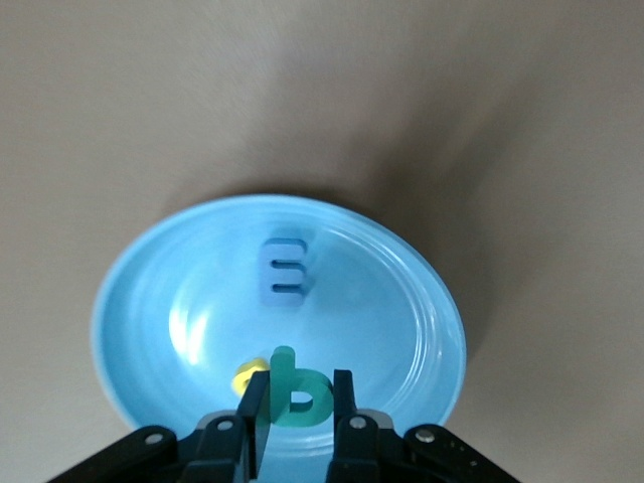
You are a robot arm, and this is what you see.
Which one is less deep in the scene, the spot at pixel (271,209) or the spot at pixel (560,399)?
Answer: Between the spot at pixel (271,209) and the spot at pixel (560,399), the lens is nearest to the spot at pixel (271,209).
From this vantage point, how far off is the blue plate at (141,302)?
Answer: The depth at the blue plate at (141,302) is 21.3 centimetres.
